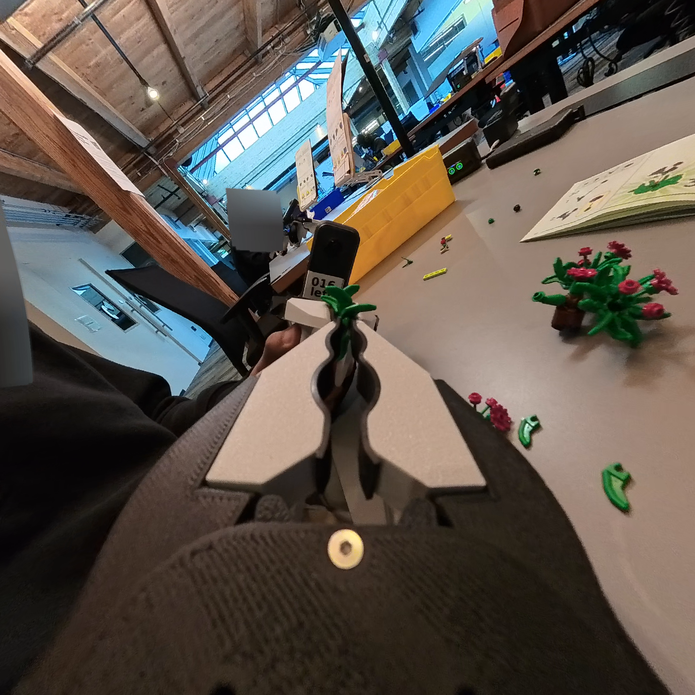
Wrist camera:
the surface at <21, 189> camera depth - 149.5 in
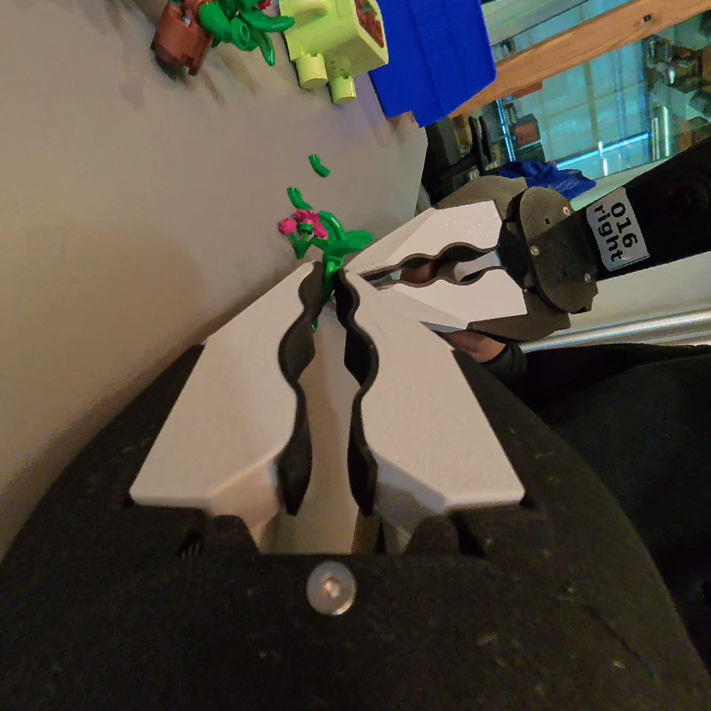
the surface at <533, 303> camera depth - 8.5 in
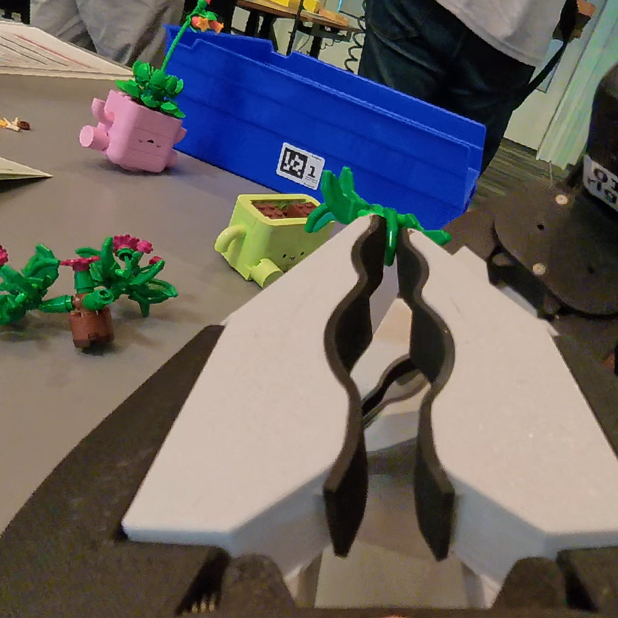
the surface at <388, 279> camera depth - 16.2 in
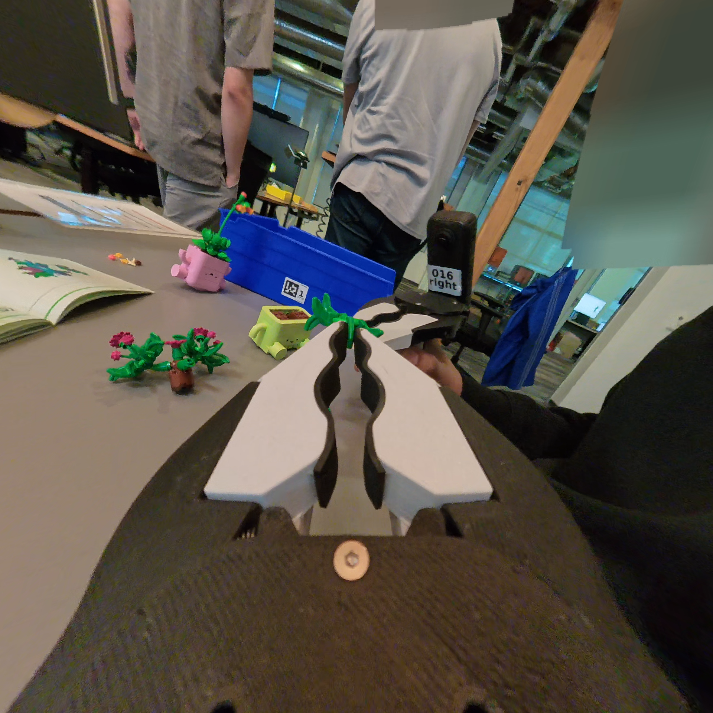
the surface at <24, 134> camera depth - 128.4 in
